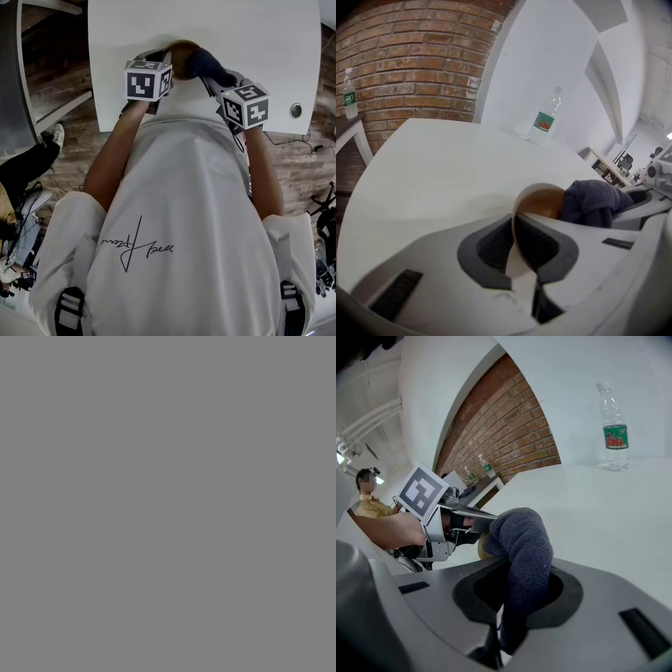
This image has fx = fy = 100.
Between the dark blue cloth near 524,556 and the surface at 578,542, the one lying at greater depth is the surface at 578,542.
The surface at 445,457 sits one hundred thirty-nine centimetres from the camera.
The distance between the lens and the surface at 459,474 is one hundred forty-eight centimetres.
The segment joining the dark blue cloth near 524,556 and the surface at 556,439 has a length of forty-one centimetres.
